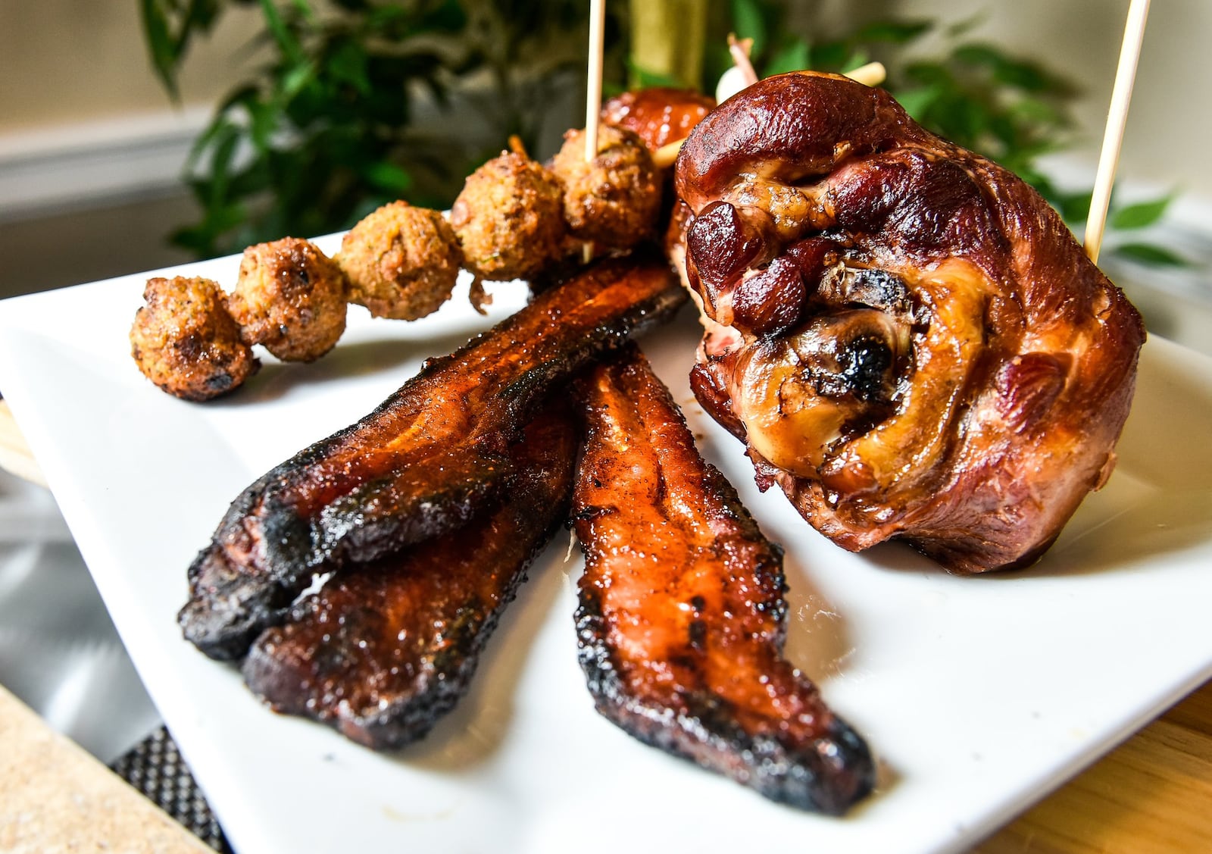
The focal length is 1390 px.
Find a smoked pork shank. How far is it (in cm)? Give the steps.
Location: (897, 324)
Edges: (719, 109), (1064, 520)
Span in pixels = √((1064 − 719)² + (520 − 109)²) = 537 px
Real span ≈ 12.4 cm
Distance from the camera = focal length × real span ÷ span in pixels = 1390 × 12.4 ÷ 537 = 32.1 cm
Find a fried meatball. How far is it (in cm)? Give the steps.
Location: (509, 218)
Edges: (502, 280), (518, 153)
Span in pixels = √((518 − 502)² + (280 − 153)²) = 128 px
Real span ≈ 3.7 cm
Distance from the camera = focal length × real span ÷ span in pixels = 1390 × 3.7 ÷ 128 = 40.2 cm
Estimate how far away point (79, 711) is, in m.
0.382
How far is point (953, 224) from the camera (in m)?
0.324
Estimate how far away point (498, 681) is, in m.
0.306
